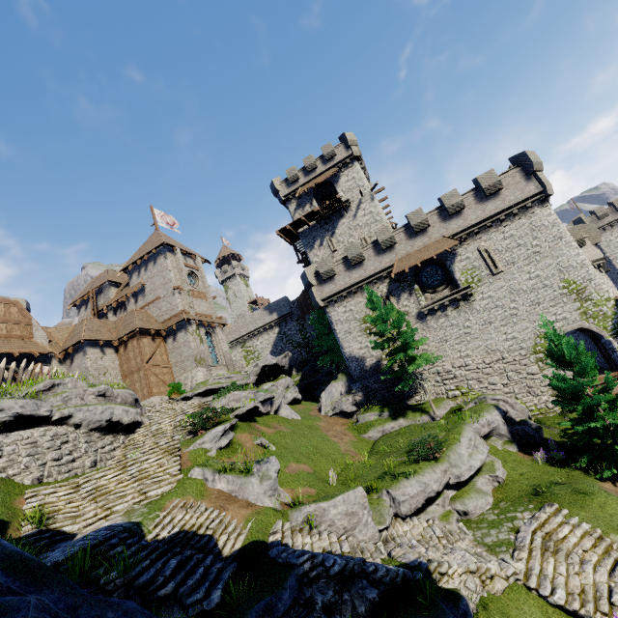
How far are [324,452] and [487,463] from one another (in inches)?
344

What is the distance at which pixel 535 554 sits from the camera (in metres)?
10.6

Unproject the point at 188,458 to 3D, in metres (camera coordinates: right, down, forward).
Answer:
(-5.60, 6.95, 14.40)

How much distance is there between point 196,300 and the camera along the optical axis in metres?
34.2

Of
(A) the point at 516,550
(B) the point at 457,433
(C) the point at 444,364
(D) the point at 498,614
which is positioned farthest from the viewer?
(C) the point at 444,364

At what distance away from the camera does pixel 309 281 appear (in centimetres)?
2934

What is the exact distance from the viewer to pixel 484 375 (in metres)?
23.3

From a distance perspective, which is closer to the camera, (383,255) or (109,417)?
(109,417)

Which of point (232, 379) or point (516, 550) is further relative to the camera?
point (232, 379)

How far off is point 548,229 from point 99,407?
32.7 metres

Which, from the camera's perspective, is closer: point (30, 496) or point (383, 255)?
point (30, 496)

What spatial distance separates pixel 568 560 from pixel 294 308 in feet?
123

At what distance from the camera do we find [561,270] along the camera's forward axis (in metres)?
22.9

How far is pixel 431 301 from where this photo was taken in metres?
25.3

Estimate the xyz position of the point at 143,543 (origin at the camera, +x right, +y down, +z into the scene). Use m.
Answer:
(-4.74, 6.71, 8.85)

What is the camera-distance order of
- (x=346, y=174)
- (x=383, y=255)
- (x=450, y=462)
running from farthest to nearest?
(x=346, y=174)
(x=383, y=255)
(x=450, y=462)

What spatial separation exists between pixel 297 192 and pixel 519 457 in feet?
108

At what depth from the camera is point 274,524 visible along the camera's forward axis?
36.0 ft

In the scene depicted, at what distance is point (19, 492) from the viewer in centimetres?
1224

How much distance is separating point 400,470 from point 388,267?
1705cm

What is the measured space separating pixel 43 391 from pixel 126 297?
2016cm

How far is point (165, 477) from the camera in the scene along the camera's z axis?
41.9 ft

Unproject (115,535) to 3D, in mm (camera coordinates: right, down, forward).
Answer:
(-5683, 6647, 9070)
